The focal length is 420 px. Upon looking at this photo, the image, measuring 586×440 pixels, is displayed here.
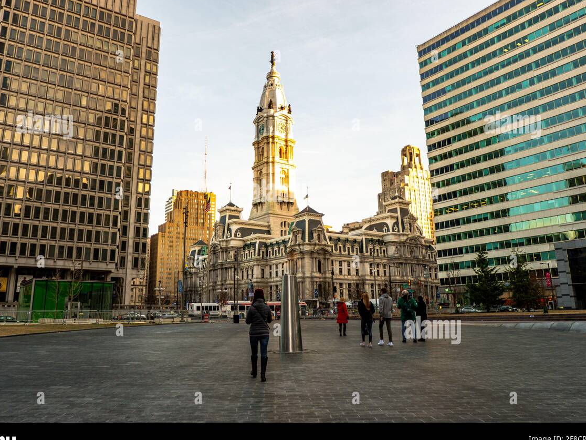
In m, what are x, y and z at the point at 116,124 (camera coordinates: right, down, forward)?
(-30.79, -16.53, 71.21)

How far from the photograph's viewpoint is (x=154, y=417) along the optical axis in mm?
6054

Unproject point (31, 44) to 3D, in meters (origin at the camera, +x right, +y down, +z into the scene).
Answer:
(-41.76, -27.93, 64.80)

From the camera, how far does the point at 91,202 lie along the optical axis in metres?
67.0

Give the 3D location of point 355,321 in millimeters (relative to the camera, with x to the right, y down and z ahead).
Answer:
(8039, 13176, 54426)

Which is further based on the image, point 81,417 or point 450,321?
point 450,321

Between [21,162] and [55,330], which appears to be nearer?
[55,330]

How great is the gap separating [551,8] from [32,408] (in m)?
81.2

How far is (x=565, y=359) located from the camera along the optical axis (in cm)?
1270

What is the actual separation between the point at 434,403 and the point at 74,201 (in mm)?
69550

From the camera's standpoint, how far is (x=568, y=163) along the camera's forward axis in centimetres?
6178

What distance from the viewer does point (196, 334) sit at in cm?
3000

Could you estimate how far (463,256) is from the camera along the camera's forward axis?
251ft

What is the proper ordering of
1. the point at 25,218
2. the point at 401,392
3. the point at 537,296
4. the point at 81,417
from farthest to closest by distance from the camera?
the point at 25,218 > the point at 537,296 > the point at 401,392 > the point at 81,417

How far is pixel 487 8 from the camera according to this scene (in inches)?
2917

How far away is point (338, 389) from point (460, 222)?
75.4 meters

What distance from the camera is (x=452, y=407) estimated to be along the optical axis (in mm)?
6678

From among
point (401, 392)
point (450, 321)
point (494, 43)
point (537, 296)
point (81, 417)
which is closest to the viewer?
point (81, 417)

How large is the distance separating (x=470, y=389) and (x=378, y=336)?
1714 centimetres

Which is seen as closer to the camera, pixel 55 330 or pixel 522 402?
pixel 522 402

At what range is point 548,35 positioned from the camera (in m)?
65.0

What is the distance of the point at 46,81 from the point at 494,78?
243 ft
